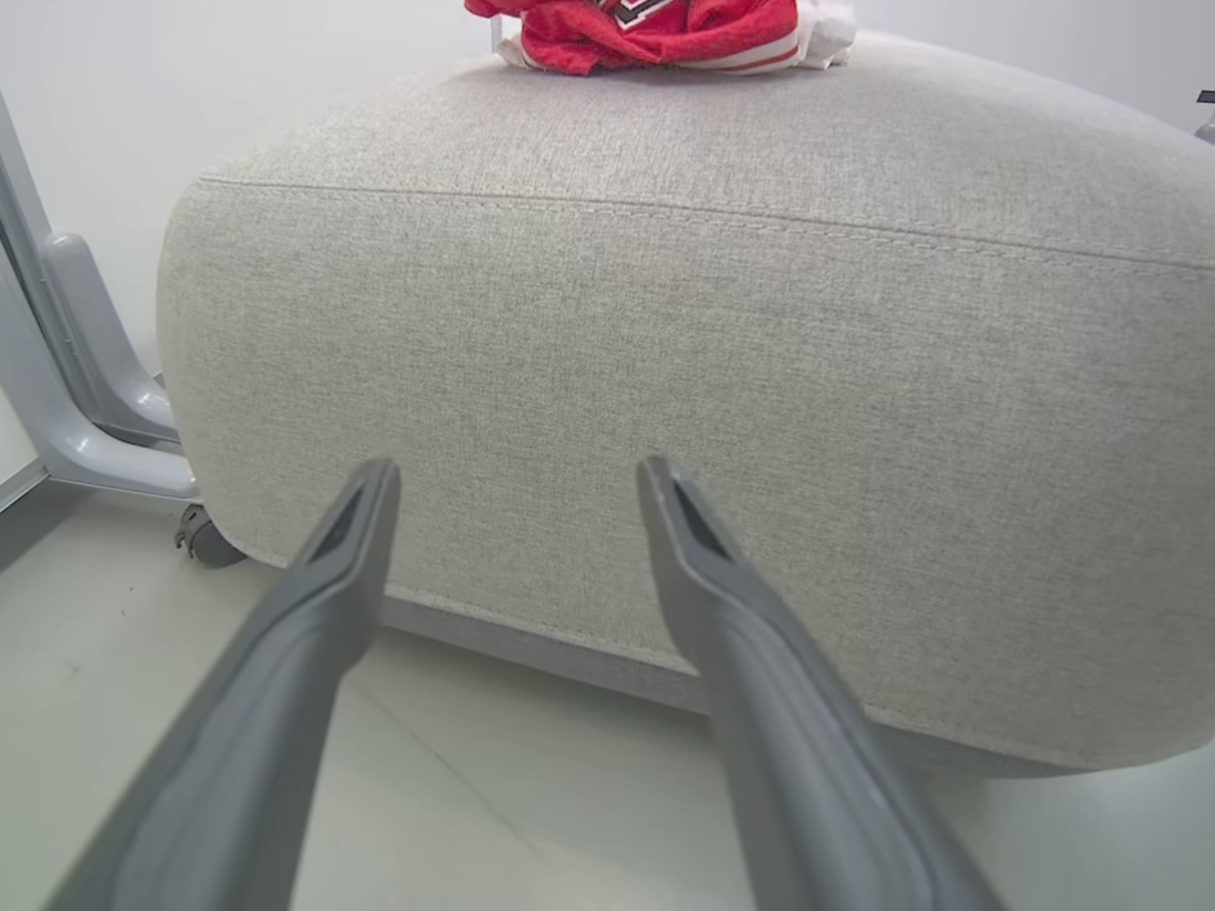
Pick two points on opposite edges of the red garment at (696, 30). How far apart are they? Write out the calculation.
Actual size ≈ 13.6 cm
Opposite edges: (521, 30), (796, 30)
Size in pixels = 796 − 521 = 275 px
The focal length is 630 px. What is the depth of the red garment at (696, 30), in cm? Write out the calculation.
Distance = focal length × actual size ÷ size in pixels = 630 × 13.6 ÷ 275 = 31.2 cm
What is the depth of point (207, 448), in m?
0.347
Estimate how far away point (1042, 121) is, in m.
0.245
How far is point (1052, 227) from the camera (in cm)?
20.3
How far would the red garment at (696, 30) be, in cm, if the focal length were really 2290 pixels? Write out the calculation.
Distance = focal length × actual size ÷ size in pixels = 2290 × 13.6 ÷ 275 = 113.3 cm
